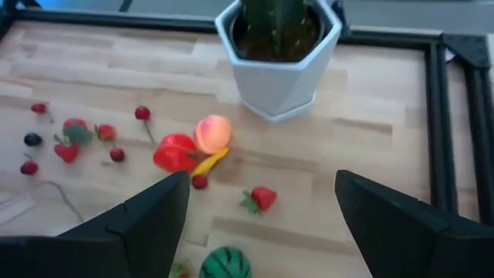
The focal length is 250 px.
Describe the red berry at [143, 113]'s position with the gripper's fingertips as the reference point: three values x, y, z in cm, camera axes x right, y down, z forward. (-18.0, -5.7, 30.5)
